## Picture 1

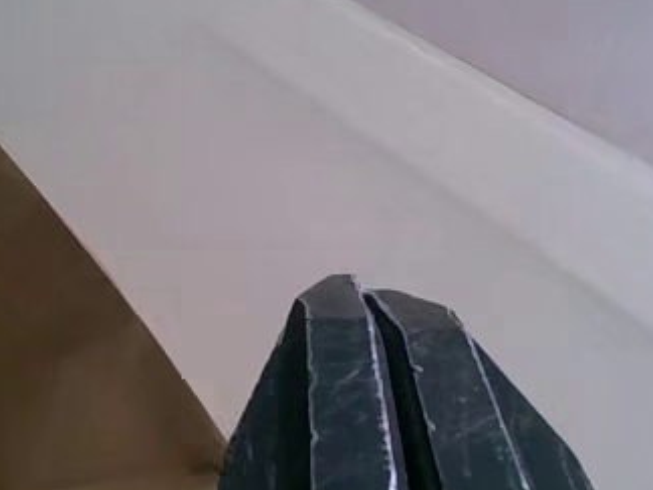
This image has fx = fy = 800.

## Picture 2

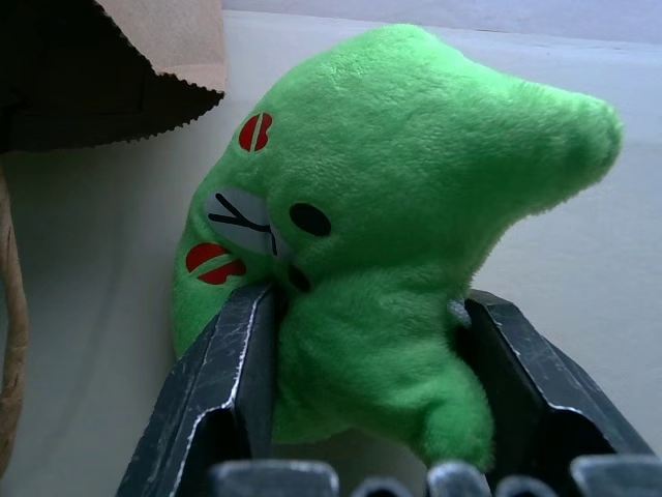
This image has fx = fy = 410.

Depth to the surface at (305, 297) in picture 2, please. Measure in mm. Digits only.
84
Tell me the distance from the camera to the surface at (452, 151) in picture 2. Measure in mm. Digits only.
69
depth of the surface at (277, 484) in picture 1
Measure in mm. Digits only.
63
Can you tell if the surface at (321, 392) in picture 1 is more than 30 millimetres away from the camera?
Yes.
